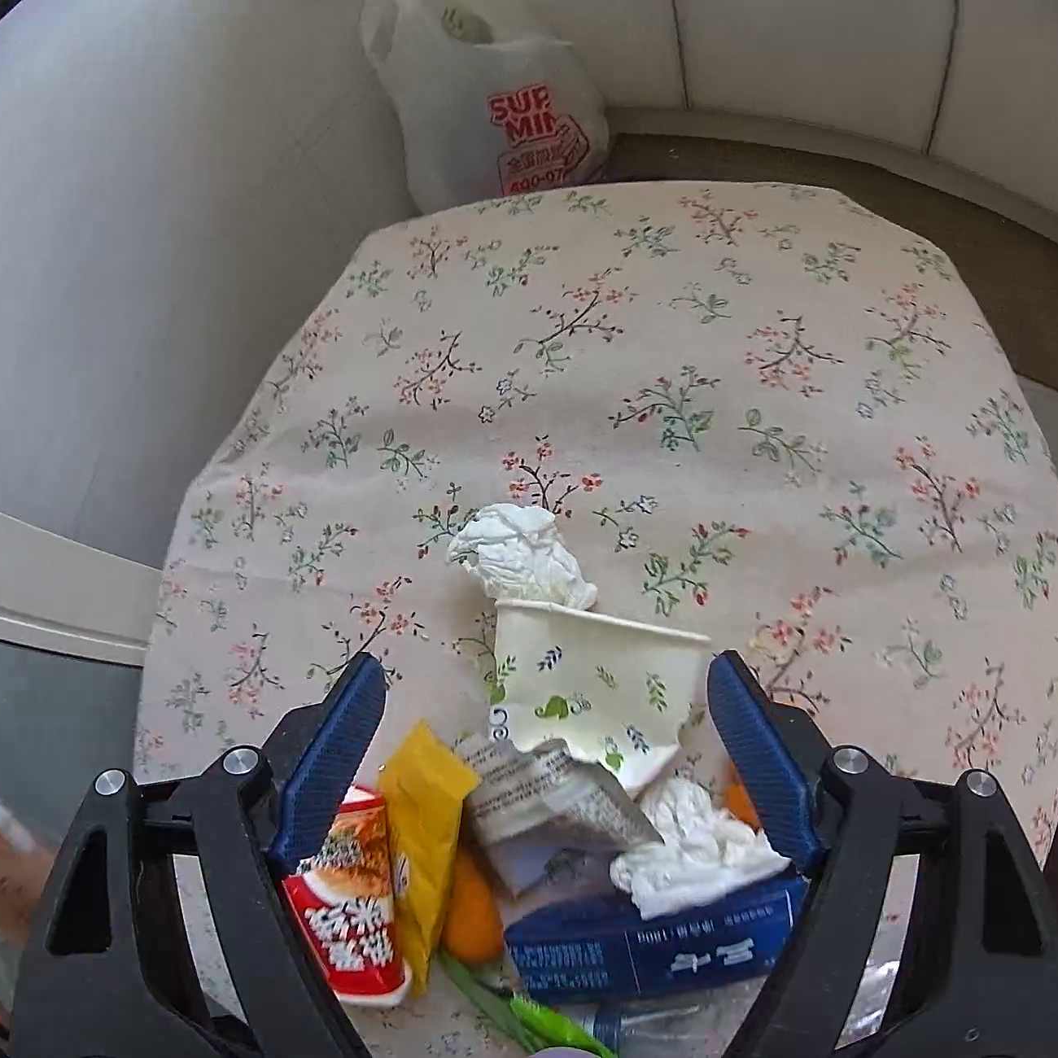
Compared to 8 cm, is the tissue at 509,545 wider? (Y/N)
N
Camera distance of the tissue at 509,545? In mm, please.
201 mm
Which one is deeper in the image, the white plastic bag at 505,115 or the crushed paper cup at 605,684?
the white plastic bag
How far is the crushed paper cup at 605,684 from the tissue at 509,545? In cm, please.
6.6 cm
